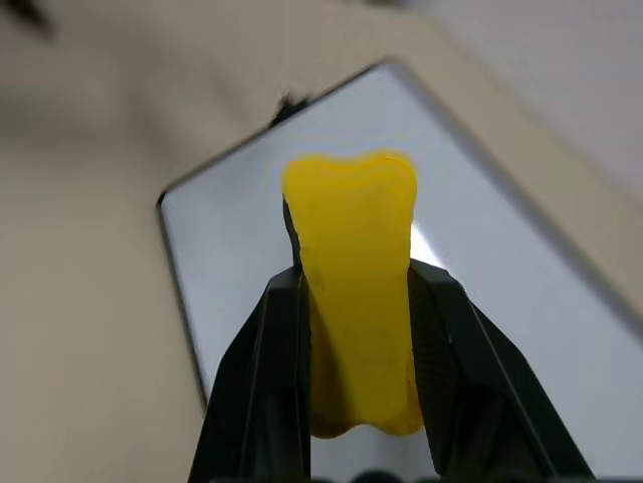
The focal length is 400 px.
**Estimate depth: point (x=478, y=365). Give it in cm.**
Estimated at 6.4 cm.

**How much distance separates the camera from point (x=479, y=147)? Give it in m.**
Around 0.236 m.

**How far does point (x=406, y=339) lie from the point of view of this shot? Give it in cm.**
Around 9.1 cm.

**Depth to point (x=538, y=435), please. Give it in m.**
The camera is 0.058 m from point (x=538, y=435).

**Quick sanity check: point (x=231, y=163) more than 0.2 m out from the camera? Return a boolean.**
True

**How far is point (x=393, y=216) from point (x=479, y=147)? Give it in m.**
I get 0.168 m.

